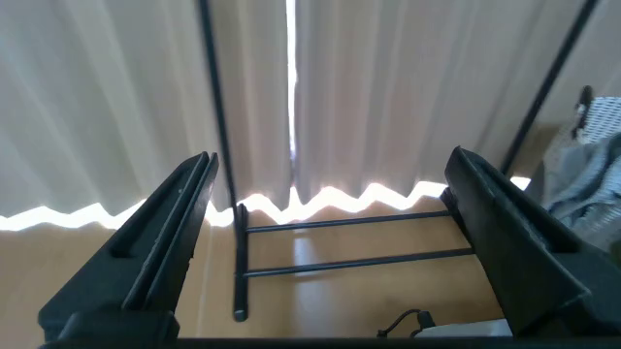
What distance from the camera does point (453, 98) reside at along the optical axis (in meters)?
0.95

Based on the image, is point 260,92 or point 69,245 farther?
point 69,245

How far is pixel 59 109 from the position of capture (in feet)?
2.74

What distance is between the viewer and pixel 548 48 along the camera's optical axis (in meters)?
0.85

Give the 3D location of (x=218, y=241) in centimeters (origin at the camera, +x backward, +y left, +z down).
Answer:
(-101.1, 27.8, 22.4)

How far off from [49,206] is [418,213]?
48.81 inches

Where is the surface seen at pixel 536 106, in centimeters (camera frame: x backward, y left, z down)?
(-74.0, -53.2, -15.0)

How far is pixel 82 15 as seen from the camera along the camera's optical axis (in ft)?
2.33

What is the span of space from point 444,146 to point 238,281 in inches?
30.37

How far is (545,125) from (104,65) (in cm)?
127.8

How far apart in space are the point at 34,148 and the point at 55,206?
243mm

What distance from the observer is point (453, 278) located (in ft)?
3.00

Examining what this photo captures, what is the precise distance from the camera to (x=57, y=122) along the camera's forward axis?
2.811ft

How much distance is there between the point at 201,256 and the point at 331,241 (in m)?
0.40

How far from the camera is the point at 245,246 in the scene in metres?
0.98

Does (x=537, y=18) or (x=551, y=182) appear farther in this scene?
(x=537, y=18)

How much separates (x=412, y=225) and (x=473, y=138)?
13.48 inches

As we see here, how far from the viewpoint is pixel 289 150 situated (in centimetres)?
95.9

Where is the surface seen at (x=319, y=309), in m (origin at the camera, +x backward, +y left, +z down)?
(-0.843, -0.034, 0.367)

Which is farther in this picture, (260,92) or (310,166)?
(310,166)

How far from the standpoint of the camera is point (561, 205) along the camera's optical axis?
0.60 metres

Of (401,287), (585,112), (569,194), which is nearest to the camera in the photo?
(569,194)

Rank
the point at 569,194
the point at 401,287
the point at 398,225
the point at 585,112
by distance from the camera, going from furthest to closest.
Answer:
the point at 398,225 > the point at 401,287 > the point at 585,112 > the point at 569,194
